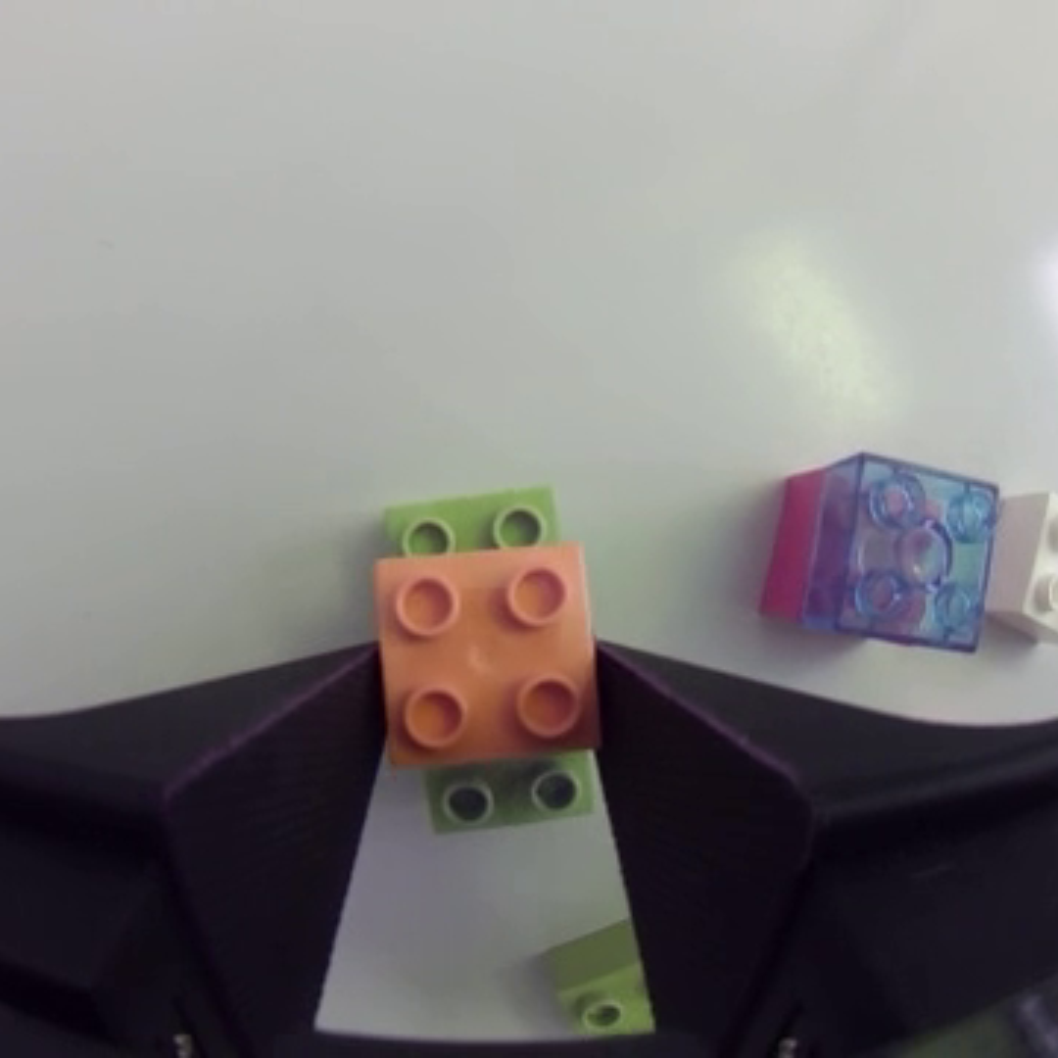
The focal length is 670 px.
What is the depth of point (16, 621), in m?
0.136
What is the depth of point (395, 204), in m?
0.145
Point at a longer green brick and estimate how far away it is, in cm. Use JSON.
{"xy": [483, 530], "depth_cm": 11.7}
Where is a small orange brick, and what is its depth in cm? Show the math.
Position in the image: (492, 648)
Opposite edges: (382, 664), (593, 648)
Size in pixels = sqrt((593 - 382)**2 + (664 - 648)**2) = 212 px
True size ~ 3.2 cm
Depth = focal length * true size / size in pixels = 670 * 3.2 / 212 = 10.1 cm
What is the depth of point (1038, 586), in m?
0.116
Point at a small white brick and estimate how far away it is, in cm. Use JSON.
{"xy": [1050, 568], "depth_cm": 11.6}
